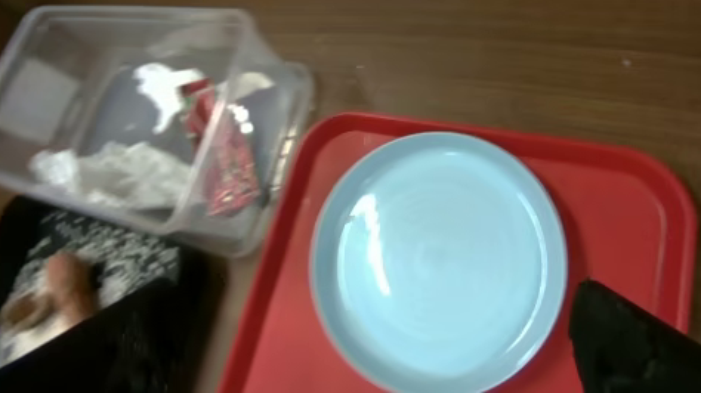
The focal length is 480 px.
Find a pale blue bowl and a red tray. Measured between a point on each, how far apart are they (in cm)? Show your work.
Pale blue bowl: pixel (441, 250), depth: about 35.7 cm
Red tray: pixel (618, 194), depth: about 32.7 cm
Difference across the image: about 12.6 cm
Depth difference = 35.7 - 32.7 = 3.0 cm
Total distance = sqrt(difference across the image^2 + depth difference^2) = sqrt(12.6^2 + 3.0^2) = 13.0 cm
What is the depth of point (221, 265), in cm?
43.0
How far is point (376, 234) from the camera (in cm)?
38.1
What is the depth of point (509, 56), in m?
0.40
